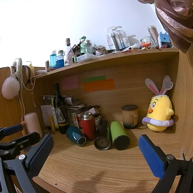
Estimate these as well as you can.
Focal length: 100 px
The red flask at 88,126 — real length? Roughly is fine. Don't use digits.
Thirteen centimetres.

How wide should I open the fingers to get around the red flask at 88,126? Roughly is fine. Don't use digits.
Six centimetres.

Do you think the green tumbler at 119,135 or the red flask at 88,126 is closer to the camera?
The green tumbler.

Need depth of the tan lidded mug at 129,116 from the camera. Roughly is fine. Don't use digits.
Fifty centimetres.

Could you estimate how far the black tumbler at 102,137 is from the camera? Roughly is fine. Don't use digits.
Thirty-seven centimetres.

